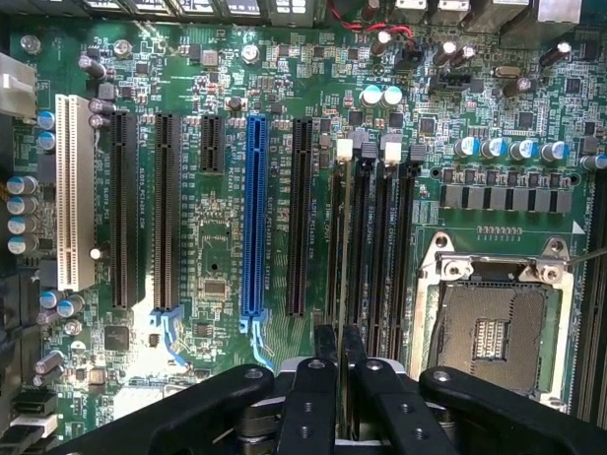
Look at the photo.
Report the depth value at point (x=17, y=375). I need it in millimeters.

171 mm

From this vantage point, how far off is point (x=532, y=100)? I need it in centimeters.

17.8 cm

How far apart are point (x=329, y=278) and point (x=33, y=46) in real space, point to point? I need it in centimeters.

16.9 cm

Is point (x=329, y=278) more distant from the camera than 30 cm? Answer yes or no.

No

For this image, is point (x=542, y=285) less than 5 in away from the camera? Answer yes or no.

No

